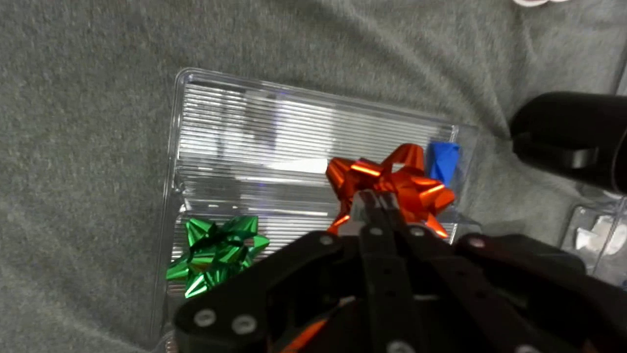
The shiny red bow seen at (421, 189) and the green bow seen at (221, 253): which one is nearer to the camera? The nearer one is the shiny red bow.
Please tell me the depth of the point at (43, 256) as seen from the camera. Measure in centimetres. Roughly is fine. Its depth is about 24 cm.
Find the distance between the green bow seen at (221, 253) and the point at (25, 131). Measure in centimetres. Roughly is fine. Just about 14 cm.
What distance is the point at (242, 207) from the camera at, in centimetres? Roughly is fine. About 28 cm.
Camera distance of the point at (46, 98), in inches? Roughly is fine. Roughly 9 in.
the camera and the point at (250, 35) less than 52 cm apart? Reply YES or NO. YES
